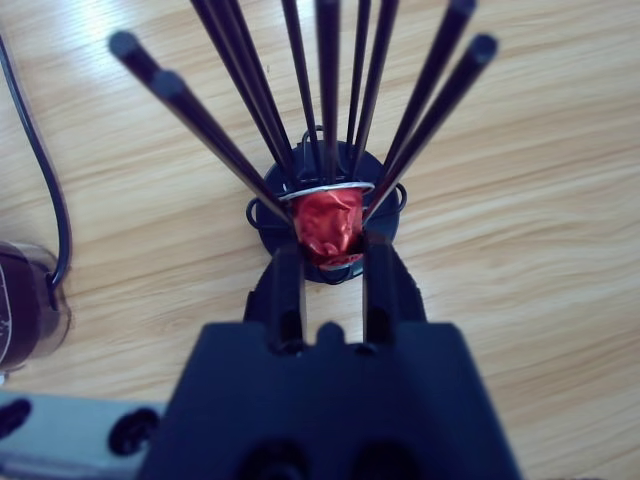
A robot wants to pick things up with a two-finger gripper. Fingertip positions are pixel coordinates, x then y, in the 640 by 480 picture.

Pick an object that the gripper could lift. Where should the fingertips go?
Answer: [[181, 191], [262, 109]]

